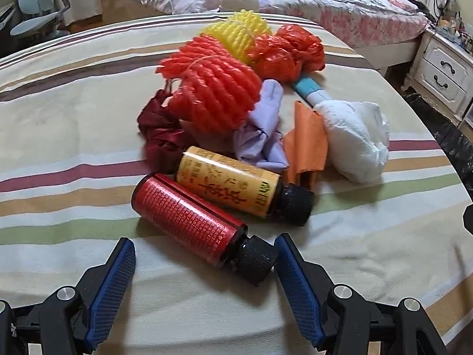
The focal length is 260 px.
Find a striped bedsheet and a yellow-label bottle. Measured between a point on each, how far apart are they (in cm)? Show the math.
Striped bedsheet: pixel (6, 195), depth ≈ 14.1 cm
Yellow-label bottle: pixel (226, 182), depth ≈ 12.0 cm
Gap in the image plane ≈ 14.9 cm
Depth gap = 14.1 − 12.0 = 2.1 cm
Straight-line distance = √(gap in the image plane² + depth gap²) = √(14.9² + 2.1²) = 15.0 cm
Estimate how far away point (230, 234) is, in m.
0.103
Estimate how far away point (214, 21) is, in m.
0.325
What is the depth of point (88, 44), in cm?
29.2
